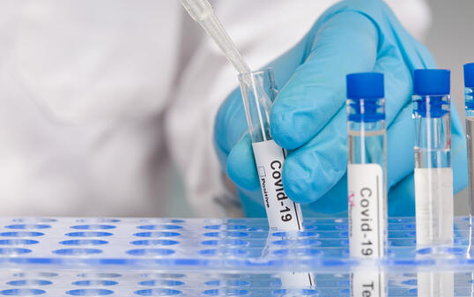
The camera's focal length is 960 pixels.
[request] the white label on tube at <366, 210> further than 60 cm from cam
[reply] no
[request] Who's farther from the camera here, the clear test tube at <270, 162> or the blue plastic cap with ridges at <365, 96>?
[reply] clear test tube
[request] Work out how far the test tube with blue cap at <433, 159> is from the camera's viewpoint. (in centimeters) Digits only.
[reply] 32.9
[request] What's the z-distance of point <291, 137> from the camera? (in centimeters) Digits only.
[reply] 35.6
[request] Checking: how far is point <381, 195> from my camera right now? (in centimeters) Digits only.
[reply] 30.9
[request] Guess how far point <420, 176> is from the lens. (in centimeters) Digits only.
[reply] 32.8
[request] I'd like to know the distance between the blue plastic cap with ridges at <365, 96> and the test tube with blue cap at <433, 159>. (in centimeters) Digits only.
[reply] 3.9
